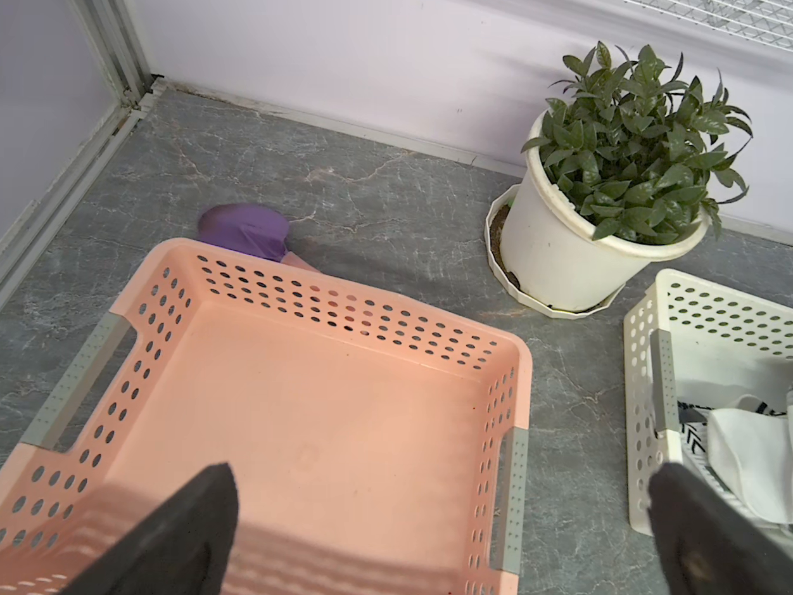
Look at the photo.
The gripper tips — how far from the pink basket at pixel column 359, row 400?
A. 28.9 cm
B. 53.1 cm
A. 28.9 cm
